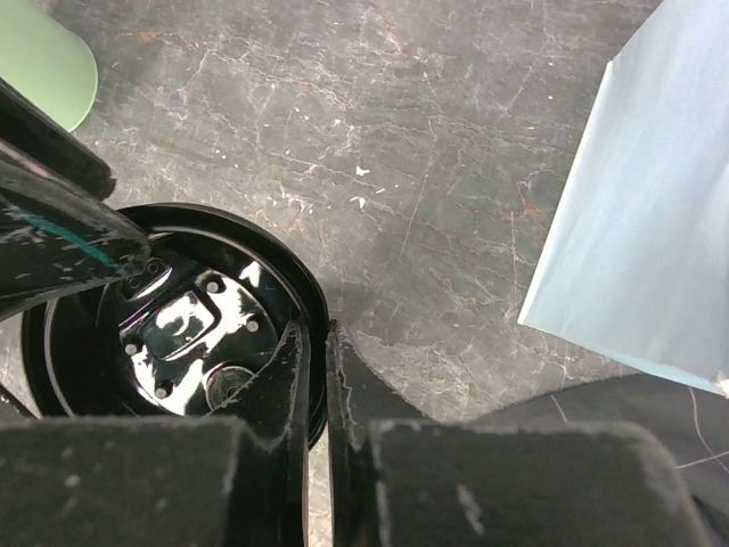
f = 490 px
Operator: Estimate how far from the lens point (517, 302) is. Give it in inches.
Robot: 15.3
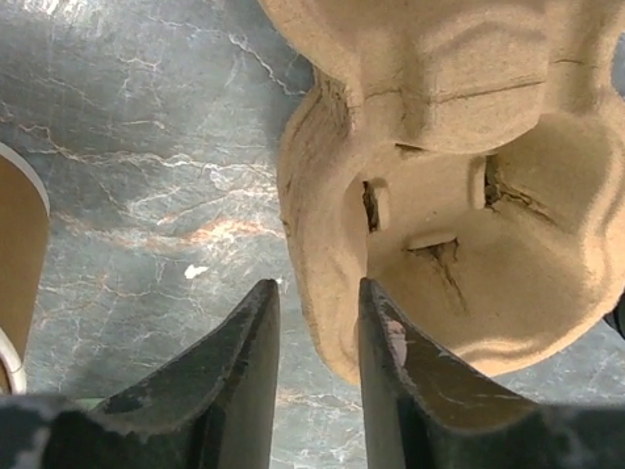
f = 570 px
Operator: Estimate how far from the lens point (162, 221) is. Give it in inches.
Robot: 9.3
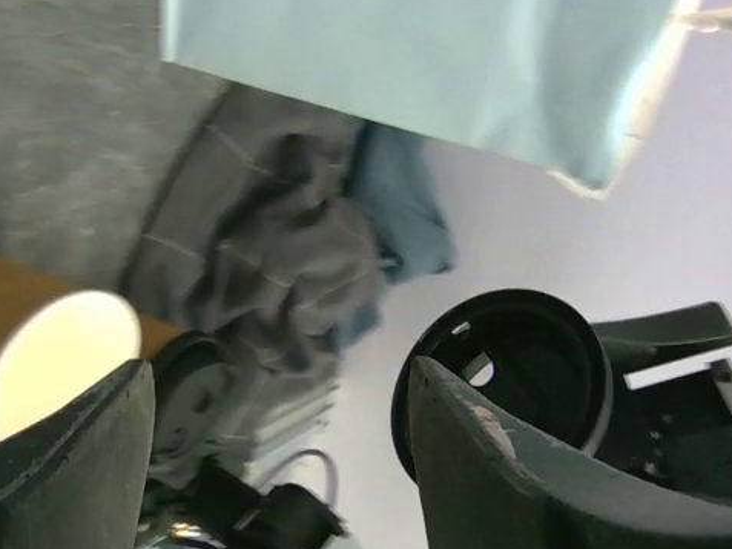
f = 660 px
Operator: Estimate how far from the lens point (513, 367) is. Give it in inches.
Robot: 10.4
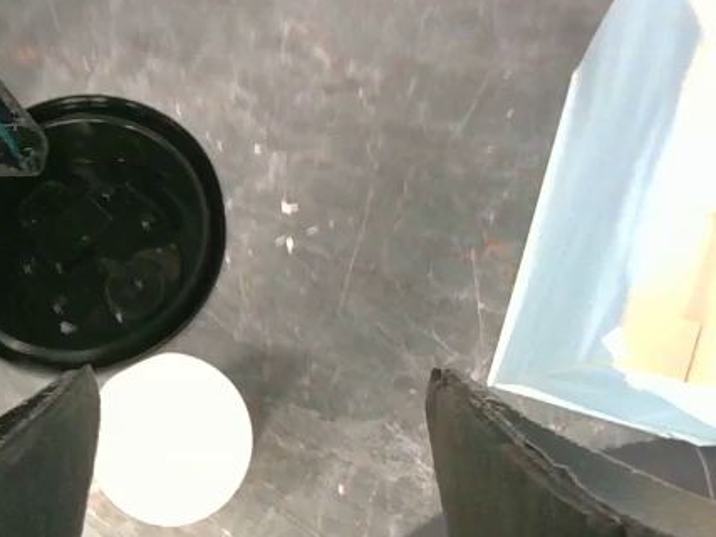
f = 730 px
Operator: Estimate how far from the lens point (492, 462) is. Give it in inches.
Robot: 4.4
